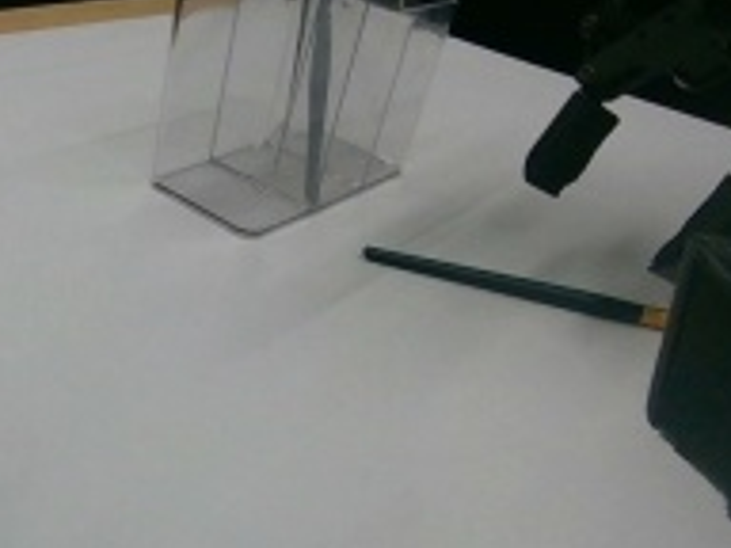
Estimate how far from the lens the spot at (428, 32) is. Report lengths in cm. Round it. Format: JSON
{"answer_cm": 37}
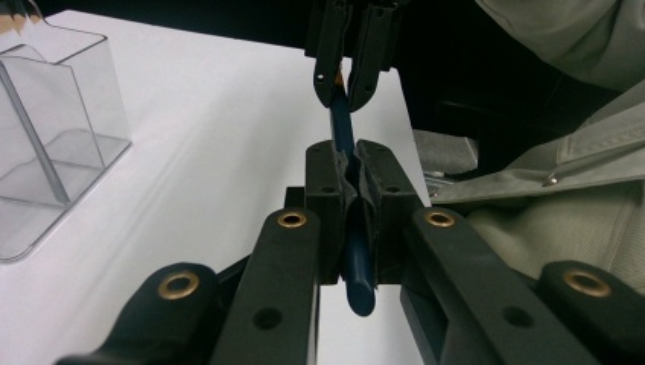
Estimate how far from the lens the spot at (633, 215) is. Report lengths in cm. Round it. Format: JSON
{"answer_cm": 21}
